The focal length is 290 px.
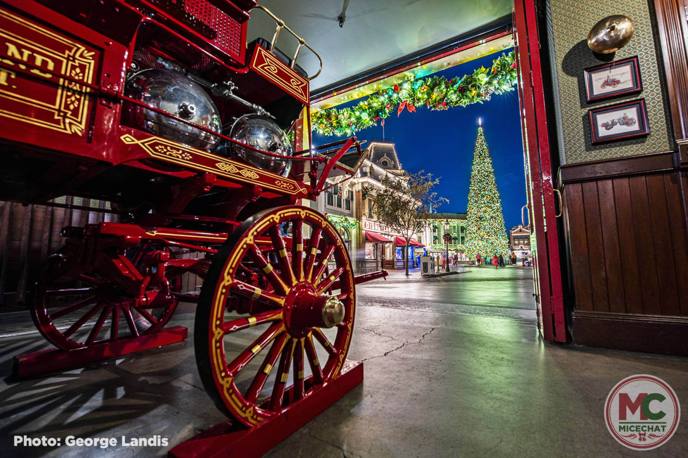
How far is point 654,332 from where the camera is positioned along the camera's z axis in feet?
7.68

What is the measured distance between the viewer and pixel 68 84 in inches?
37.4

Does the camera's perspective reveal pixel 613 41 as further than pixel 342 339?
Yes

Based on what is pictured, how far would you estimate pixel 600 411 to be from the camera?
56.7 inches

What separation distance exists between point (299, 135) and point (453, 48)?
367cm

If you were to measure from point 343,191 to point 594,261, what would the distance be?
58.2 ft

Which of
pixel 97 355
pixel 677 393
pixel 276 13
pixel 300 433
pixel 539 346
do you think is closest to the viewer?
pixel 300 433

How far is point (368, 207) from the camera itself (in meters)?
22.3

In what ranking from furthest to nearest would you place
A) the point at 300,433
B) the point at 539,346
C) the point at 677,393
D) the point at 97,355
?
the point at 539,346 → the point at 97,355 → the point at 677,393 → the point at 300,433

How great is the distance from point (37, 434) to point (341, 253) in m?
1.58

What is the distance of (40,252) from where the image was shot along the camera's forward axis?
4.23m

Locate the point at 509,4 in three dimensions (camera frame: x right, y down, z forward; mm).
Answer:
(2413, -3274, 4262)

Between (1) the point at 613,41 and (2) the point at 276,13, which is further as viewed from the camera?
(2) the point at 276,13

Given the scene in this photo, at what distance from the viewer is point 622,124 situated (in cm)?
258

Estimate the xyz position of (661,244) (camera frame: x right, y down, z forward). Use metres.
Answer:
(2.62, 0.13, 2.41)

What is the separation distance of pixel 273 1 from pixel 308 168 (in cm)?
355

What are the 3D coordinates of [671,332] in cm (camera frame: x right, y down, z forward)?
(257, 82, 230)

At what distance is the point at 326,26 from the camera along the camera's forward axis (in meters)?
4.75

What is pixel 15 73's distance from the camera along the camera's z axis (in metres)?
0.85

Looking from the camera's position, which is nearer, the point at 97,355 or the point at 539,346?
the point at 97,355

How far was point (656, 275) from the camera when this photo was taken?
94.8 inches

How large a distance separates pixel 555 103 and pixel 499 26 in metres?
2.45

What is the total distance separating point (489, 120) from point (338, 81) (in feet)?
230
